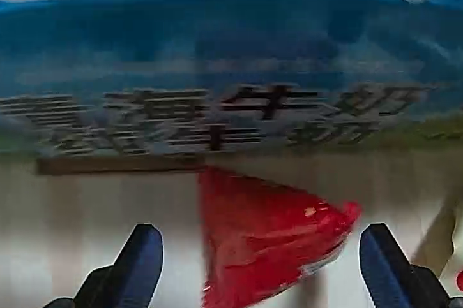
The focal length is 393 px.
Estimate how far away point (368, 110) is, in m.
0.110
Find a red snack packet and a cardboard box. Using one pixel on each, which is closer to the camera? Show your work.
Red snack packet: pixel (266, 243), depth ~ 13.2 cm
Cardboard box: pixel (193, 77), depth ~ 7.9 cm
Compare the depths: 7.9 < 13.2
Closer: cardboard box
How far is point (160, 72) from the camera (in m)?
0.075
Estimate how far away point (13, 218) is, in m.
0.136
